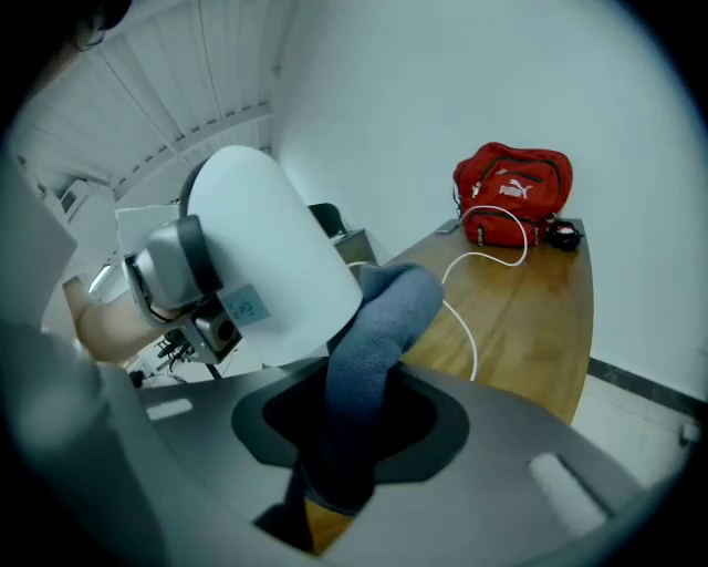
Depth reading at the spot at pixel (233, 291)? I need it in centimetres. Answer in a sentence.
The spot at pixel (233, 291) lies at roughly 6.2 cm from the camera.
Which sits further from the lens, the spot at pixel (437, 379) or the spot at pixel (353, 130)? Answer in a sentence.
In terms of distance to the camera, between the spot at pixel (353, 130) and the spot at pixel (437, 379) the larger belongs to the spot at pixel (353, 130).
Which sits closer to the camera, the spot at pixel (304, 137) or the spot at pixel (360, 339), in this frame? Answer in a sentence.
Between the spot at pixel (304, 137) and the spot at pixel (360, 339), the one closer to the camera is the spot at pixel (360, 339).
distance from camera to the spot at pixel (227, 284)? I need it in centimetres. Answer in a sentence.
The distance between the lens and the spot at pixel (227, 284) is 6.1 cm.
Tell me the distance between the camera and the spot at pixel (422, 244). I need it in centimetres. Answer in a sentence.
The depth of the spot at pixel (422, 244) is 66.1 cm.
